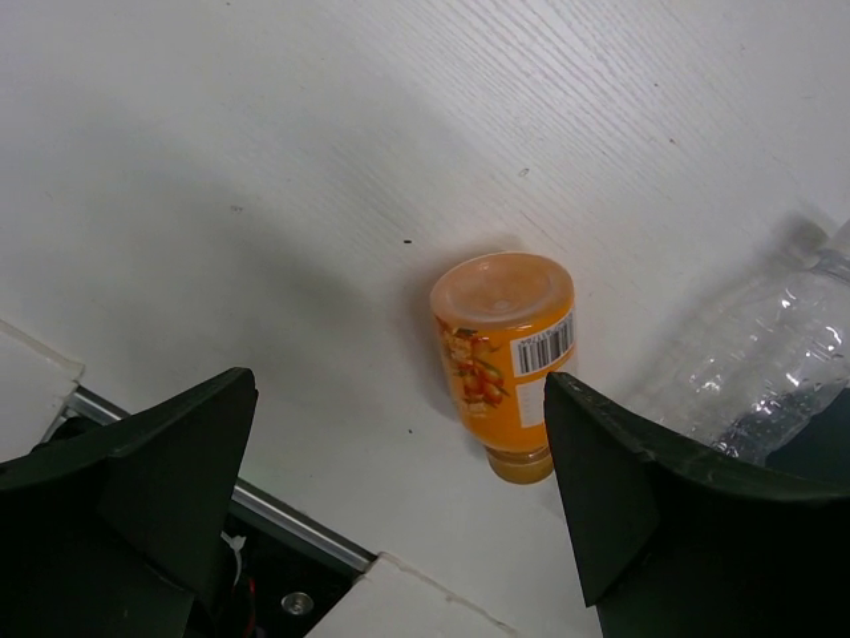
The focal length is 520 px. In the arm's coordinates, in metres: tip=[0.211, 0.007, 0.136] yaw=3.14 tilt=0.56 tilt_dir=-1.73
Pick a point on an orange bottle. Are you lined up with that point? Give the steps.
Orange bottle: pixel (500, 306)
Spot straight below the gripper: (383, 276)
Offset right in the picture ≈ 0.047 m
Offset up in the picture ≈ 0.001 m
Picture right, in the arm's axes = (cos(yaw), sin(yaw)) = (cos(3.14), sin(3.14)) = (-1.000, 0.002)
Picture up, in the arm's axes = (-sin(yaw), cos(yaw)) = (-0.002, -1.000)
Move = offset right × picture right + offset up × picture up = 0.047 × (-1.000, 0.002) + 0.001 × (-0.002, -1.000) = (-0.047, -0.001) m
Target = tip + move = (0.211, 0.007) + (-0.047, -0.001) = (0.164, 0.006) m
Distance to move = √((-0.047)² + (-0.001)²) = 0.047 m
Lined up (within 0.02 m)? 0.047 ≥ 0.02, so no
